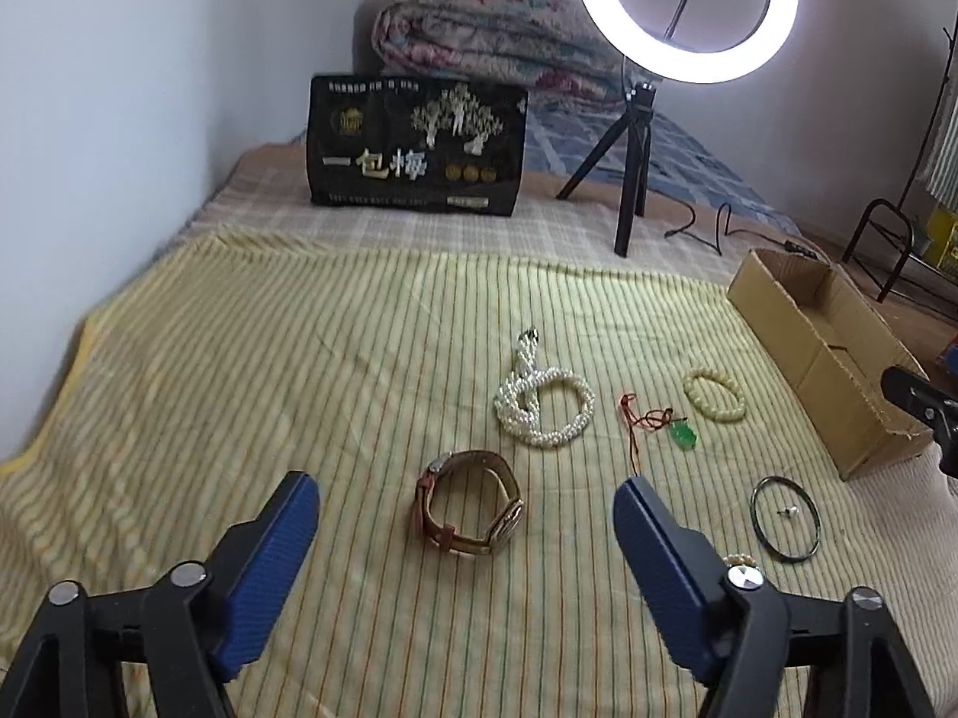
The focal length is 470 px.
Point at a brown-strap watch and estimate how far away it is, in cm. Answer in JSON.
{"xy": [436, 531], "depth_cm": 22.6}
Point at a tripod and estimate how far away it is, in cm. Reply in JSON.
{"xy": [640, 101], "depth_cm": 45.1}
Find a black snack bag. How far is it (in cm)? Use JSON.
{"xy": [415, 142], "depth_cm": 46.6}
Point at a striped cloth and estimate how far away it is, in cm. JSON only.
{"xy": [423, 693], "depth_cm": 17.3}
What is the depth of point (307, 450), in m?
0.262
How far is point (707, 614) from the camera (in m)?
0.063
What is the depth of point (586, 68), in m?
1.035
